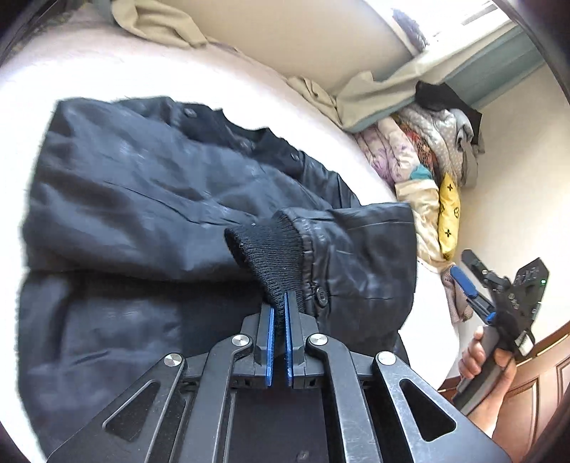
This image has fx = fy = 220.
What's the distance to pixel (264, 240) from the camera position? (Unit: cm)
Somewhere near 12.5 cm.

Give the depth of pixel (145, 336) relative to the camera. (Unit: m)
0.121 m.

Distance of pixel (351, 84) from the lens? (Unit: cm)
It's roughly 68.9 cm from the lens.

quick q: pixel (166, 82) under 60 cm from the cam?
Yep.

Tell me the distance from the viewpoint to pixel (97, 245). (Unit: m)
Around 0.104 m.

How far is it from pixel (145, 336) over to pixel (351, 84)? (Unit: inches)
Just about 39.2 in.

